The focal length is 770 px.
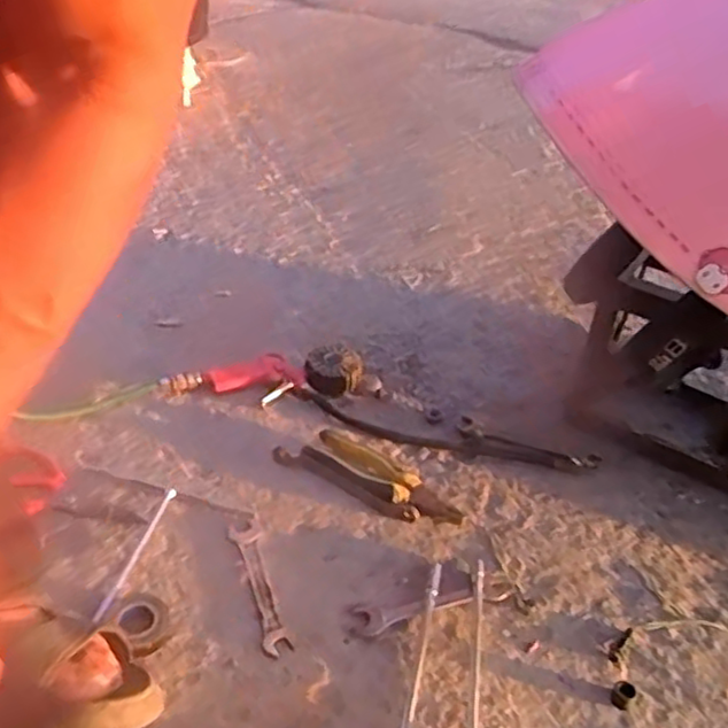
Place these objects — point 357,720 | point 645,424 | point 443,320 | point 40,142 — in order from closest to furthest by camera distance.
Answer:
point 40,142
point 357,720
point 645,424
point 443,320

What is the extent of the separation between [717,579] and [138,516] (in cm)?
60.0

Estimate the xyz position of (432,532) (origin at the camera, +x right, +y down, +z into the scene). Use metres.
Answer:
(0.072, 0.178, 0.810)

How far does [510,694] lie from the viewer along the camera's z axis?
666mm

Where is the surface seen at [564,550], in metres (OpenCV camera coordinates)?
(0.210, 0.196, 0.805)

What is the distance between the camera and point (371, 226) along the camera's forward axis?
4.816 ft

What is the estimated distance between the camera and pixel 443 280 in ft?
4.23

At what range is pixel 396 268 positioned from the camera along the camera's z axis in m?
1.30

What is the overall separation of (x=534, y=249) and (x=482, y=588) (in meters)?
0.83

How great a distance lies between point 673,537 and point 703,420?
0.740ft

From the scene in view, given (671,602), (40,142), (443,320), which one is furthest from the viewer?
(443,320)

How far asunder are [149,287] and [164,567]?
1.835 feet

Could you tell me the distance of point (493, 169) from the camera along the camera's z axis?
174.6 centimetres

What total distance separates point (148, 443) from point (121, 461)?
1.57 inches

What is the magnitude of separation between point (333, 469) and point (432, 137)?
1.32 m

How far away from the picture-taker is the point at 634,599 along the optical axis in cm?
76.4

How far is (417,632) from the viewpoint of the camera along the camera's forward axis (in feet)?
2.31

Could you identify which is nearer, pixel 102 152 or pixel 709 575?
pixel 102 152

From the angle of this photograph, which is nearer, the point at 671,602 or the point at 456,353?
the point at 671,602

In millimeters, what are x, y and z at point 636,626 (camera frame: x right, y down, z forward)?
(262, 252, 737)

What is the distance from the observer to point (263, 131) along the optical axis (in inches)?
74.24

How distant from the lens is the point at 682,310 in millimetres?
833

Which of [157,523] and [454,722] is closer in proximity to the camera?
[454,722]
